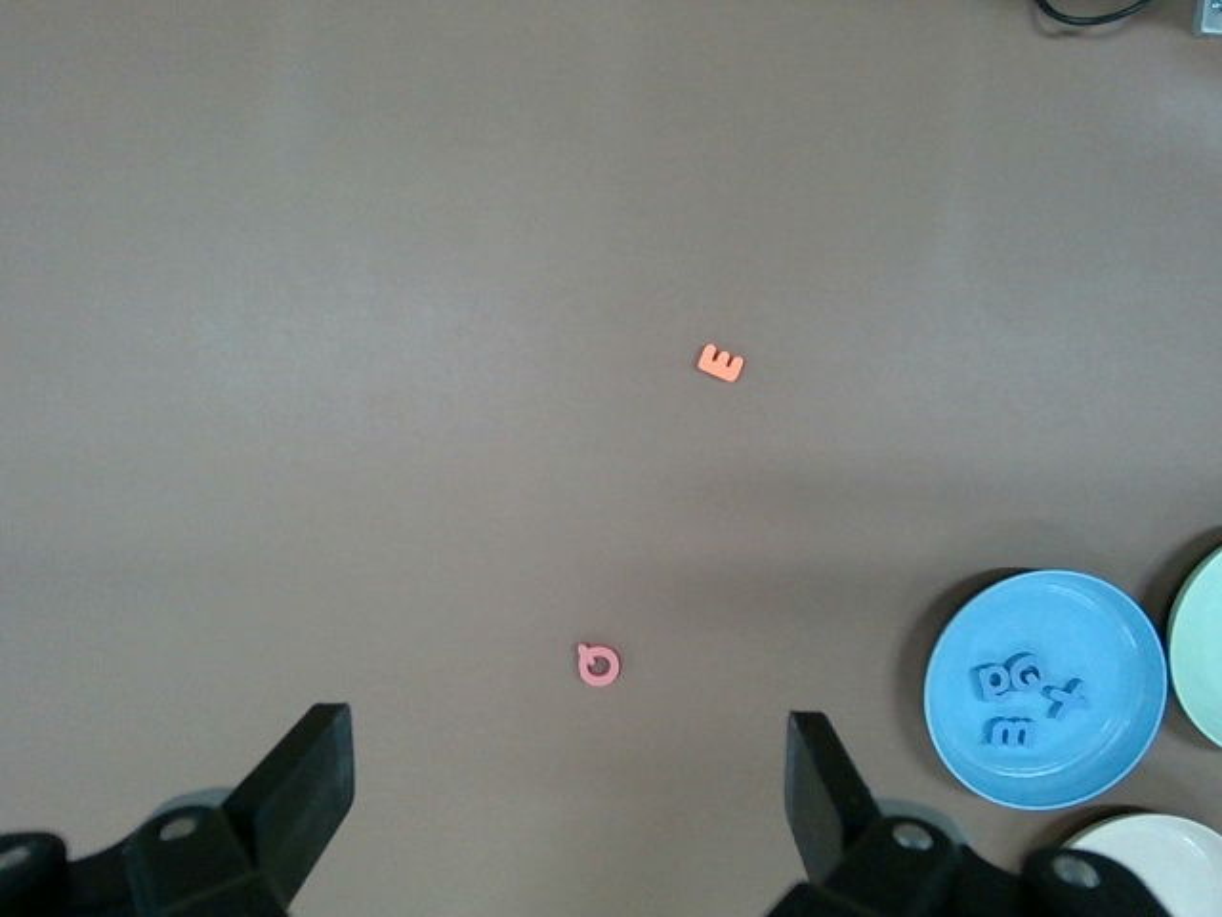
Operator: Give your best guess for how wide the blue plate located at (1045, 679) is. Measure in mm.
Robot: 194 millimetres
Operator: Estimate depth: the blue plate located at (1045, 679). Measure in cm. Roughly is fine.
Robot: 60 centimetres
